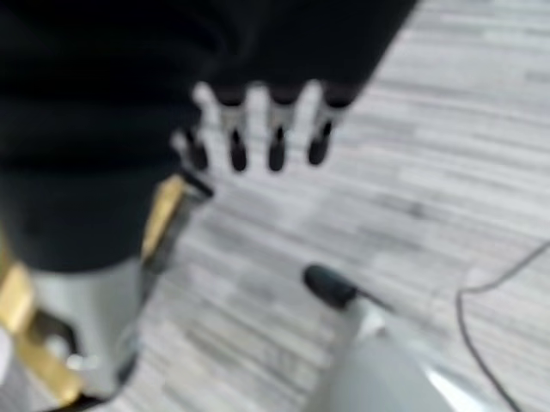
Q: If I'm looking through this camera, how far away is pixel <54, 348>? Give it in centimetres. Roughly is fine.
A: Around 12cm
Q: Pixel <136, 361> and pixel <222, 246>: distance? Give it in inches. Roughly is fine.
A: Around 22in
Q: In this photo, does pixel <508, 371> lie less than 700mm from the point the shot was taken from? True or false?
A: True
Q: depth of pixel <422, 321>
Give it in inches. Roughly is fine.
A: Around 21in
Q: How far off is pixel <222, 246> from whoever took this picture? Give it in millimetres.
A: Around 722mm
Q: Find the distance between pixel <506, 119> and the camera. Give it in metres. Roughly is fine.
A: Around 0.61m
